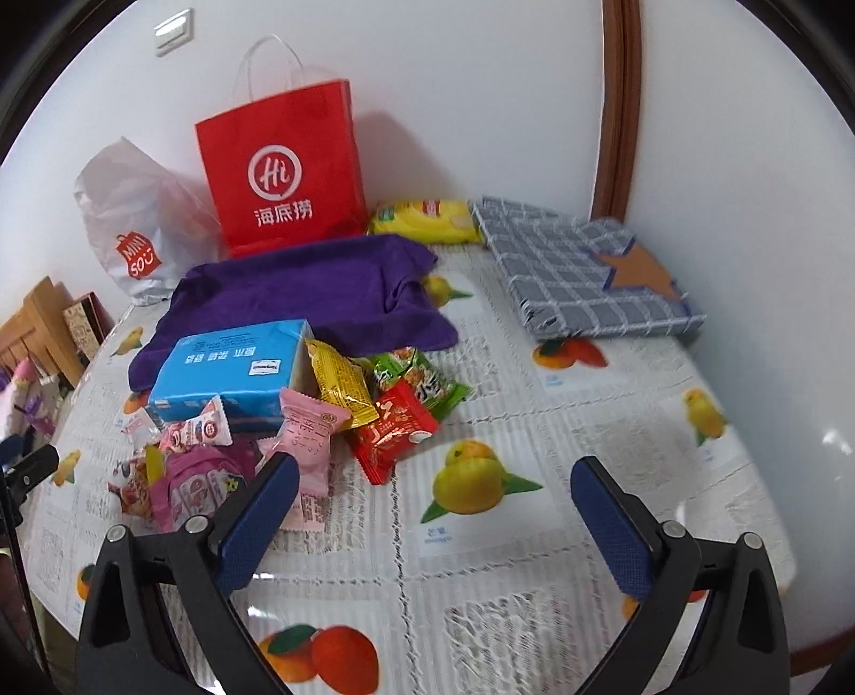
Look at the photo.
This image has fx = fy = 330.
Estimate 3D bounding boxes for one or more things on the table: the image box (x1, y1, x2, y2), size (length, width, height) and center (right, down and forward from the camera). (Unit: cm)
- red snack packet: [348, 379, 439, 485], [5.6, 4.6, 3.3], [-2.8, 6.3, 23.0] cm

